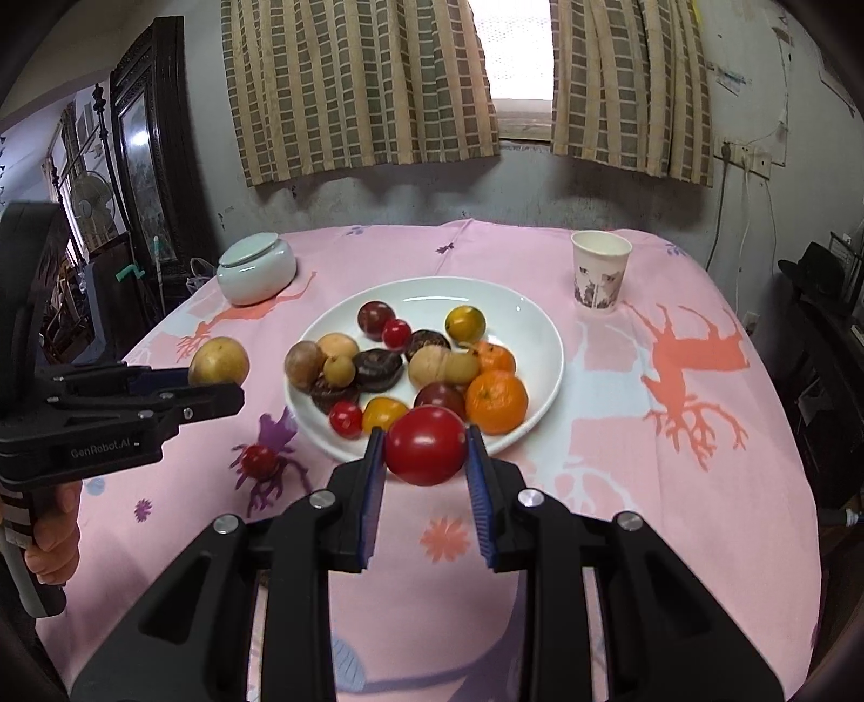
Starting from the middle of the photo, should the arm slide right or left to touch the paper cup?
Right.

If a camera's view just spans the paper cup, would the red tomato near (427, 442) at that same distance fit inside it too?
Yes.

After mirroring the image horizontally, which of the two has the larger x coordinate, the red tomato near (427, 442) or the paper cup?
The red tomato.

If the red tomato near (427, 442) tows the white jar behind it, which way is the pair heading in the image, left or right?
Right.

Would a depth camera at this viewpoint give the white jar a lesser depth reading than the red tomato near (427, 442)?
No.

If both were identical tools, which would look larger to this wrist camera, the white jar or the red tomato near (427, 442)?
The red tomato.

